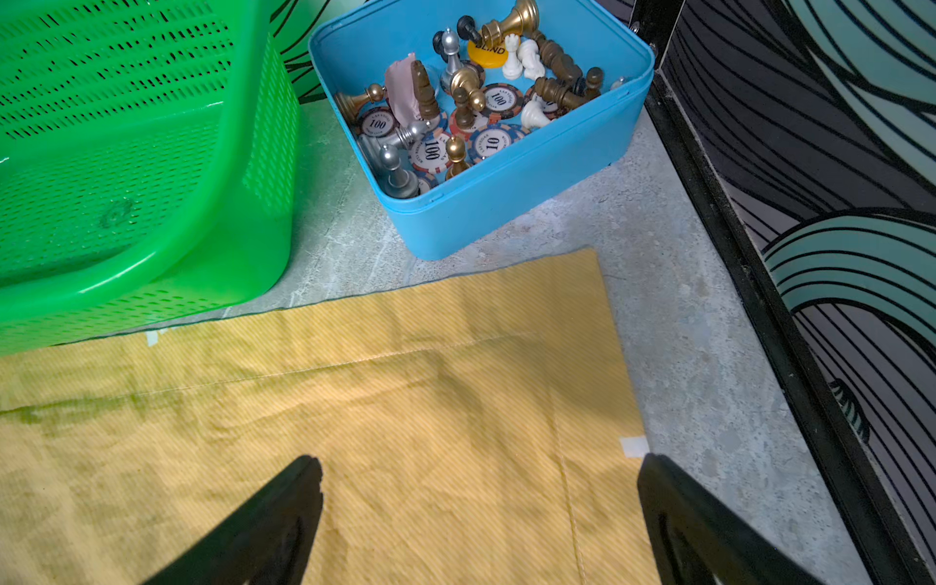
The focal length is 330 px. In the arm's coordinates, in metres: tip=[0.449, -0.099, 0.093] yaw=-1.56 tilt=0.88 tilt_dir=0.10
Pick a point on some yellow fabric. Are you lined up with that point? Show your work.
Yellow fabric: at (453, 391)
Going straight down, the gripper lands at: (489, 461)
Gap right in the image ≈ -0.021 m
Gap up in the image ≈ 0.034 m
Image right, in the arm's axes = (cos(yaw), sin(yaw)) = (cos(-1.56), sin(-1.56)) = (0.011, -1.000)
Image up, in the arm's axes = (-sin(yaw), cos(yaw)) = (1.000, 0.011)
Move = gap right × image right + gap up × image up = -0.021 × (0.011, -1.000) + 0.034 × (1.000, 0.011) = (0.034, 0.021) m
Goal = tip + move = (0.449, -0.099) + (0.034, 0.021) = (0.483, -0.078) m
Length of the move = √(0.034² + 0.021²) = 0.040 m
Lined up (within 0.02 m)? 0.040 ≥ 0.02, so no
